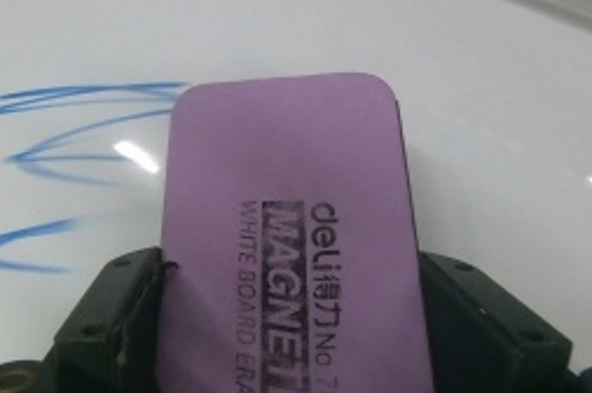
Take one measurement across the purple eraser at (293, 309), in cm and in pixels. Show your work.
True size: about 4.3 cm
Endpoints: (162, 309), (422, 309)
Size in pixels = 422 - 162 = 260 px
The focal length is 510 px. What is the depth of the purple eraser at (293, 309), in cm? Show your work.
Depth = focal length * true size / size in pixels = 510 * 4.3 / 260 = 8.4 cm
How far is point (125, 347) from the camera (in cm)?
7.2
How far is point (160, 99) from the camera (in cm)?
15.3
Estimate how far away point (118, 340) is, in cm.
7.0
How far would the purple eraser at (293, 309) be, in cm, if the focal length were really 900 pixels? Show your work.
Depth = focal length * true size / size in pixels = 900 * 4.3 / 260 = 14.9 cm
